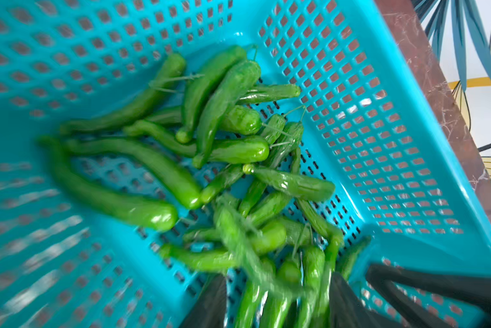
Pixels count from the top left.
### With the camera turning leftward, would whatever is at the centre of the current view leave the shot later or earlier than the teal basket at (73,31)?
earlier

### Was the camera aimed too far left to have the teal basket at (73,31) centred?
no

